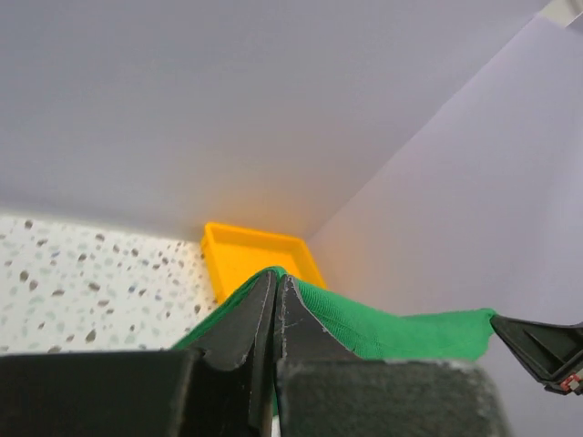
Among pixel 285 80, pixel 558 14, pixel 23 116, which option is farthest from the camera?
pixel 558 14

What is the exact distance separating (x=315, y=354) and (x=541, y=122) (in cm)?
93.2

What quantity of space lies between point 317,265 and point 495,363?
22.59 inches

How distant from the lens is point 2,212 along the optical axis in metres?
0.660

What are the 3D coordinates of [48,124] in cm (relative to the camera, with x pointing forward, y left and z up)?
(60.3, 42.7, 16.7)

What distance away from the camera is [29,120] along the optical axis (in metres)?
0.587

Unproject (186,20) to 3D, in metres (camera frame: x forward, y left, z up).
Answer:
(0.566, 0.179, 0.324)

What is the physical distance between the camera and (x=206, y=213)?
36.18 inches

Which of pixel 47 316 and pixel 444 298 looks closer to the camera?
pixel 47 316

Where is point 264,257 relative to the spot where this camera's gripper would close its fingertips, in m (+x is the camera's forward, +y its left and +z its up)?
(0.932, 0.091, -0.084)

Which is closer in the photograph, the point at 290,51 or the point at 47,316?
the point at 47,316

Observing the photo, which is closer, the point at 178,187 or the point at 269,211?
the point at 178,187

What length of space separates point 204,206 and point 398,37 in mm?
587

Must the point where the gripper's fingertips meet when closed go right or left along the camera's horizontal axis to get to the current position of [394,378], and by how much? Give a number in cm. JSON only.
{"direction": "right", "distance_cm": 1.7}

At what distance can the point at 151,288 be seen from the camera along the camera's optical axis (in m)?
0.760

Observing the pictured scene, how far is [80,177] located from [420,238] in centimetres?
80.7

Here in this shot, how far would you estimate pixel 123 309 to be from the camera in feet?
2.256

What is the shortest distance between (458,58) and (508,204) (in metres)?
0.369

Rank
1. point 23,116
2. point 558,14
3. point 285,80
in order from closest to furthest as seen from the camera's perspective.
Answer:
1. point 23,116
2. point 285,80
3. point 558,14

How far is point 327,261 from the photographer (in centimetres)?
114.8

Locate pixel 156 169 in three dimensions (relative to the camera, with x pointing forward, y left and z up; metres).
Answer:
(0.758, 0.303, 0.111)

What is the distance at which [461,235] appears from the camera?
86.8cm

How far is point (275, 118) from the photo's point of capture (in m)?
0.779

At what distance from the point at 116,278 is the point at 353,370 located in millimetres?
792

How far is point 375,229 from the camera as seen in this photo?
3.424ft

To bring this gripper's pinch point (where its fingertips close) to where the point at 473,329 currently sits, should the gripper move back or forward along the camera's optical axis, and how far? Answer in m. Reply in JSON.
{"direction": "forward", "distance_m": 0.242}

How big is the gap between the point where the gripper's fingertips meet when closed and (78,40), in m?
0.582
